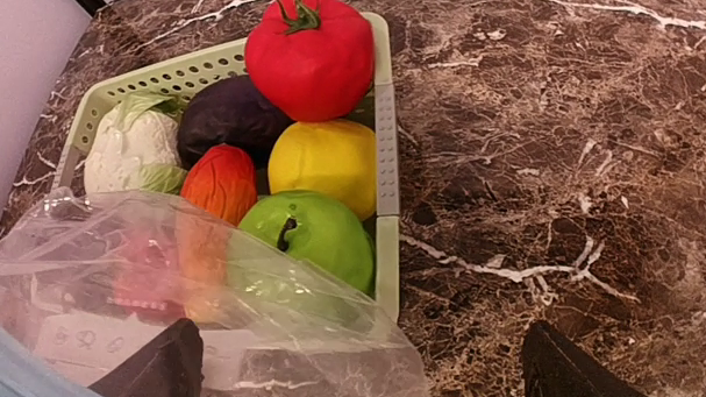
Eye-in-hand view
The lateral correction needed for the red tomato at pixel (x=311, y=45) is to the left.
The forward offset of the red tomato at pixel (x=311, y=45) from the gripper's fingertips along the gripper's pointing direction is 14 cm.
The dark eggplant at pixel (x=230, y=114) lies to the gripper's left.
The range from the camera to the dark eggplant at pixel (x=230, y=114) is 26 cm.
The distance from the camera to the yellow fruit is 23 cm.
In the left-right direction, the yellow fruit is displaced from the claw by 2 cm left.
